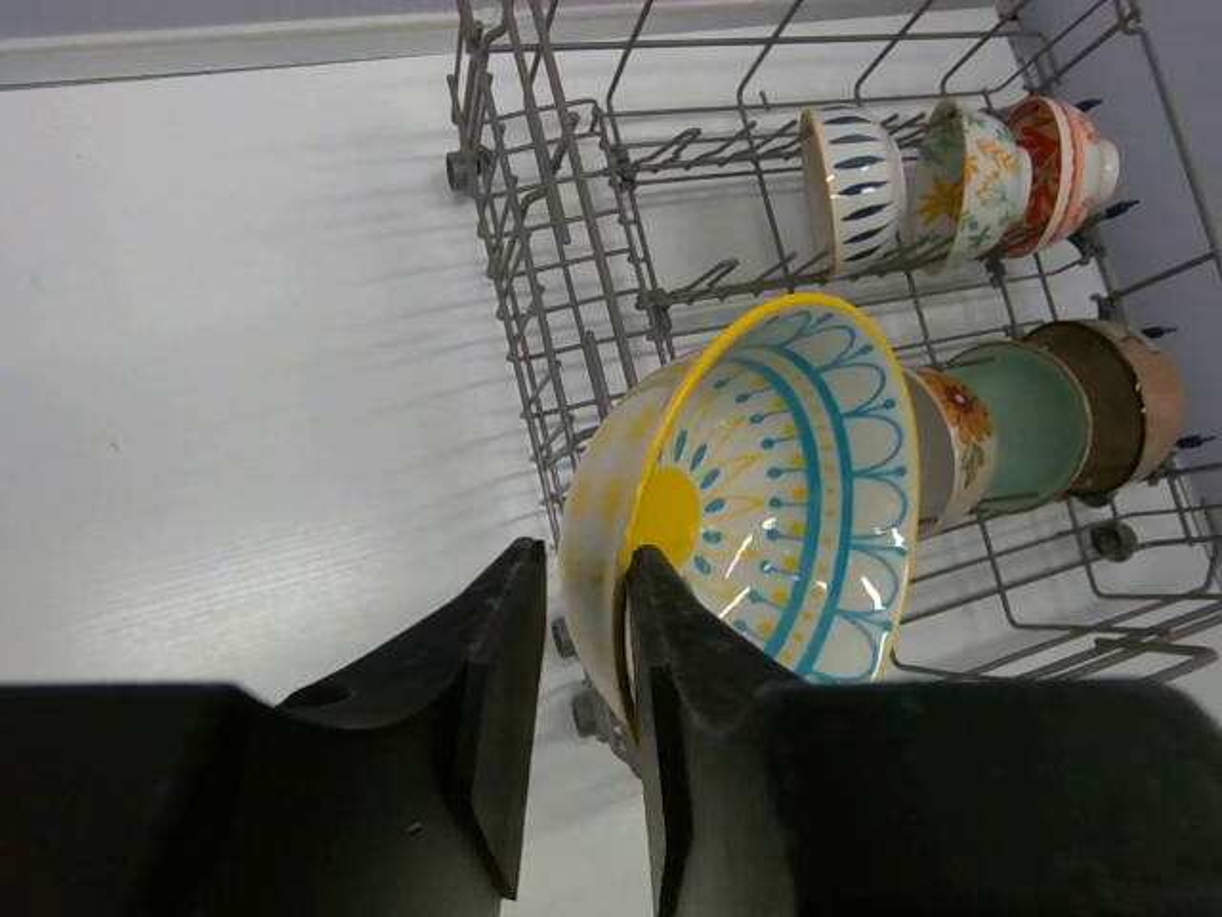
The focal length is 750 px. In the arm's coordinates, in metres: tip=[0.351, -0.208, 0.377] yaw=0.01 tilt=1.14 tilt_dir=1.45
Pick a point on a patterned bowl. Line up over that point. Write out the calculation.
Patterned bowl: at (760, 459)
Going straight down, the gripper lands at: (587, 550)
Gap right in the picture ≈ 0.061 m
Gap up in the picture ≈ 0.033 m
Picture right, in the arm's axes = (cos(yaw), sin(yaw)) = (cos(0.01), sin(0.01)) = (1.000, 0.010)
Picture up, in the arm's axes = (-sin(yaw), cos(yaw)) = (-0.010, 1.000)
Move = gap right * picture right + gap up * picture up = 0.061 * (1.000, 0.010) + 0.033 * (-0.010, 1.000) = (0.061, 0.034) m
New position = tip + move = (0.351, -0.208) + (0.061, 0.034) = (0.412, -0.174) m
Length of the move = sqrt(0.061^2 + 0.034^2) = 0.070 m
Lined up before moving (within 0.02 m)? 0.070 >= 0.02, so no
